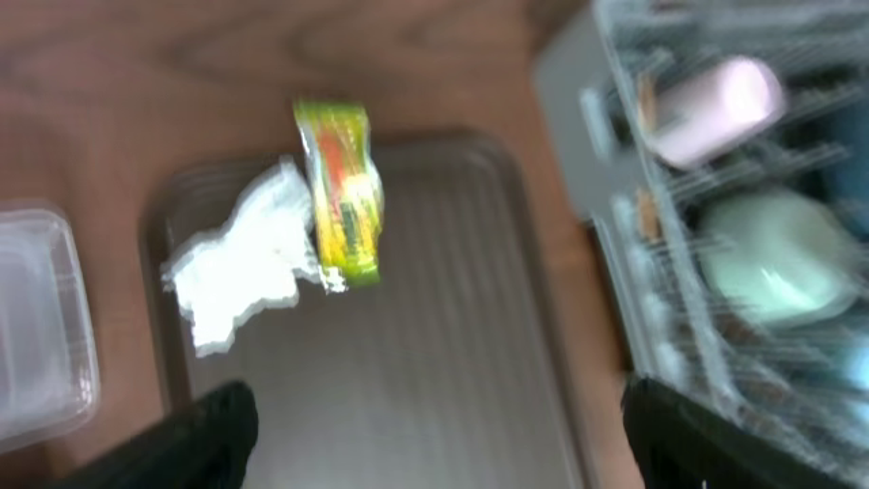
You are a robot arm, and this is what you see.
Identify the white tissue and give its position relative to the camera as x, y, z in centimeters, using the axes x right, y down, z forward. -> (-13.7, 1.5, 30.1)
Find the yellow-green snack wrapper in the camera frame (x right, y down, z forward) and report its coordinates in centimeters. -> (-7.8, -9.1, 32.9)
